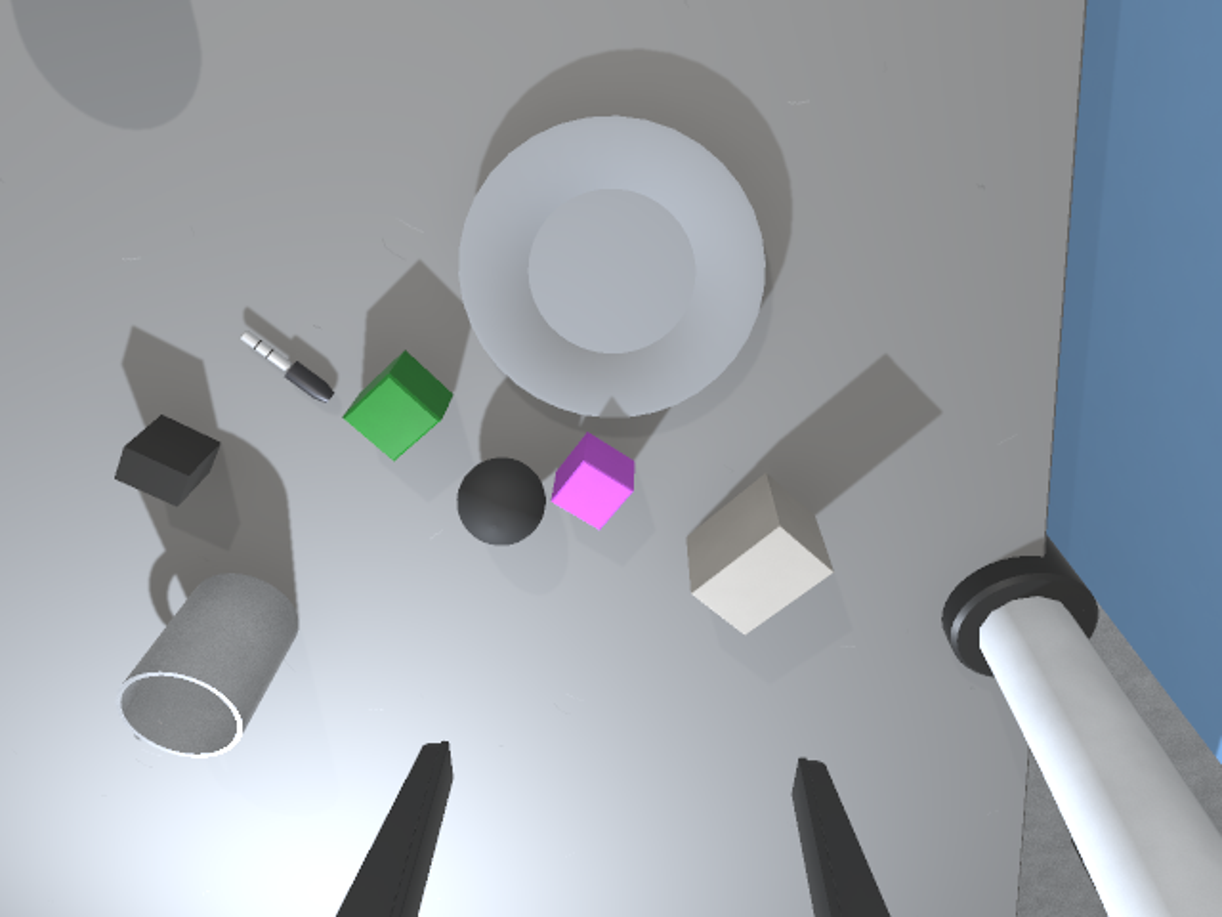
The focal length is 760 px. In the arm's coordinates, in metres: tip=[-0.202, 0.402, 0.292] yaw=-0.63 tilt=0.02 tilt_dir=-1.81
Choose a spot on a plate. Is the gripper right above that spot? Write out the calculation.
Plate: at (611, 266)
Spot straight below the gripper: (635, 270)
Error right in the picture ≈ -0.013 m
Error up in the picture ≈ 0.002 m
Picture right, in the arm's axes = (cos(yaw), sin(yaw)) = (cos(-0.63), sin(-0.63)) = (0.808, -0.589)
Picture up, in the arm's axes = (-sin(yaw), cos(yaw)) = (0.589, 0.808)
Move = error right × picture right + error up × picture up = -0.013 × (0.808, -0.589) + 0.002 × (0.589, 0.808) = (-0.009, 0.009) m
Target = tip + move = (-0.202, 0.402) + (-0.009, 0.009) = (-0.211, 0.411) m
Length of the move = √((-0.009)² + 0.009²) = 0.013 m
Lined up (within 0.02 m)? 0.013 < 0.02, so yes
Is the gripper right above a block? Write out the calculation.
Block: at (592, 482)
Spot straight below the gripper: (635, 270)
Error right in the picture ≈ -0.019 m
Error up in the picture ≈ -0.111 m
Picture right, in the arm's axes = (cos(yaw), sin(yaw)) = (cos(-0.63), sin(-0.63)) = (0.808, -0.589)
Picture up, in the arm's axes = (-sin(yaw), cos(yaw)) = (0.589, 0.808)
Move = error right × picture right + error up × picture up = -0.019 × (0.808, -0.589) + (-0.111) × (0.589, 0.808) = (-0.081, -0.078) m
Target = tip + move = (-0.202, 0.402) + (-0.081, -0.078) = (-0.283, 0.324) m
Length of the move = √((-0.081)² + (-0.078)²) = 0.112 m
Lined up (within 0.02 m)? 0.112 ≥ 0.02, so no
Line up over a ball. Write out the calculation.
Ball: at (501, 501)
Spot straight below the gripper: (635, 270)
Error right in the picture ≈ -0.069 m
Error up in the picture ≈ -0.117 m
Picture right, in the arm's axes = (cos(yaw), sin(yaw)) = (cos(-0.63), sin(-0.63)) = (0.808, -0.589)
Picture up, in the arm's axes = (-sin(yaw), cos(yaw)) = (0.589, 0.808)
Move = error right × picture right + error up × picture up = -0.069 × (0.808, -0.589) + (-0.117) × (0.589, 0.808) = (-0.125, -0.054) m
Target = tip + move = (-0.202, 0.402) + (-0.125, -0.054) = (-0.327, 0.348) m
Length of the move = √((-0.125)² + (-0.054)²) = 0.136 m
Lined up already (within 0.02 m)? 0.136 ≥ 0.02, so no
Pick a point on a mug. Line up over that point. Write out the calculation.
Mug: at (216, 654)
Spot straight below the gripper: (635, 270)
Error right in the picture ≈ -0.242 m
Error up in the picture ≈ -0.220 m
Picture right, in the arm's axes = (cos(yaw), sin(yaw)) = (cos(-0.63), sin(-0.63)) = (0.808, -0.589)
Picture up, in the arm's axes = (-sin(yaw), cos(yaw)) = (0.589, 0.808)
Move = error right × picture right + error up × picture up = -0.242 × (0.808, -0.589) + (-0.220) × (0.589, 0.808) = (-0.325, -0.035) m
Target = tip + move = (-0.202, 0.402) + (-0.325, -0.035) = (-0.527, 0.367) m
Length of the move = √((-0.325)² + (-0.035)²) = 0.327 m
Lined up already (within 0.02 m)? 0.327 ≥ 0.02, so no
